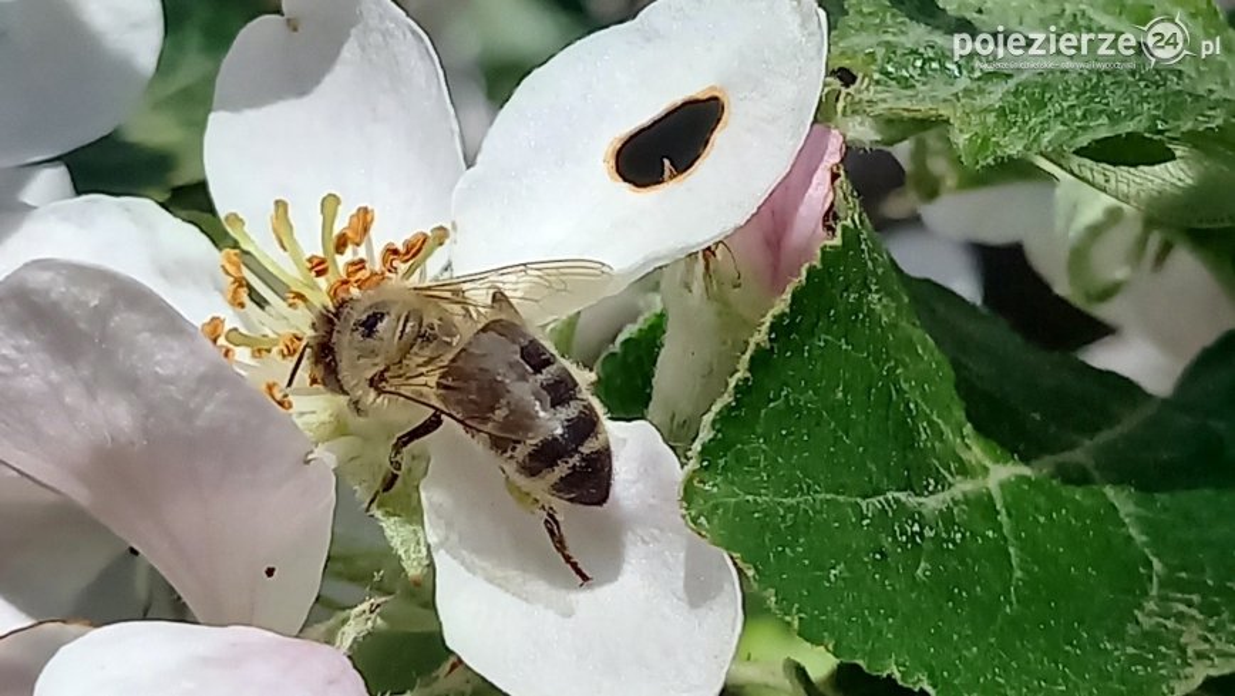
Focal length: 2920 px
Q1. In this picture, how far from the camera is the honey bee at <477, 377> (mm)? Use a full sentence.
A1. The z-distance from the camera to the honey bee at <477, 377> is 113 millimetres.

